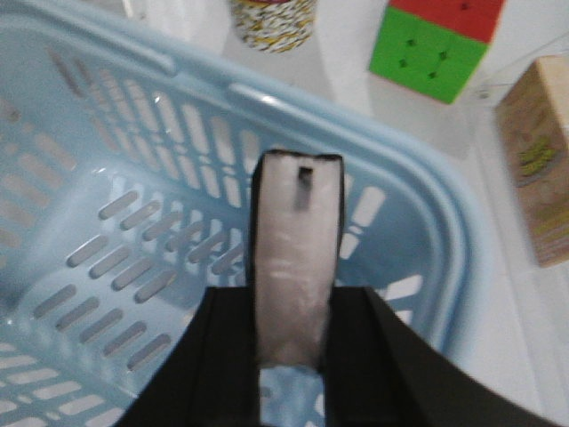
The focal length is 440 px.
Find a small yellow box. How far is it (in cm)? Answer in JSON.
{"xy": [532, 113], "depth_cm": 36.3}
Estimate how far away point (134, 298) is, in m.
0.358
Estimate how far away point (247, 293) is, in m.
0.107
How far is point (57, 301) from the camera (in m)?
0.356
